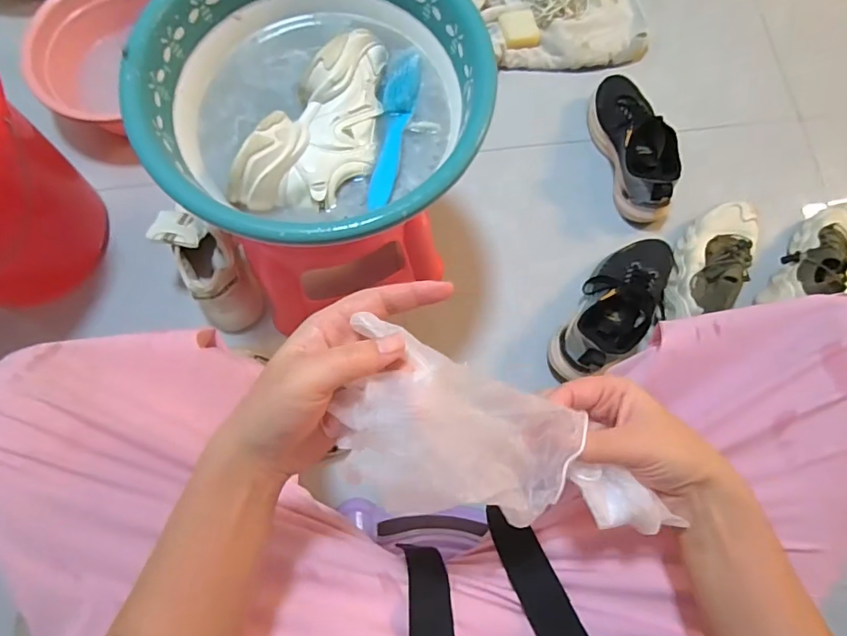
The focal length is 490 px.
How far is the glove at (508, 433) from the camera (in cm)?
28.6
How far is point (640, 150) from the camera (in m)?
0.821
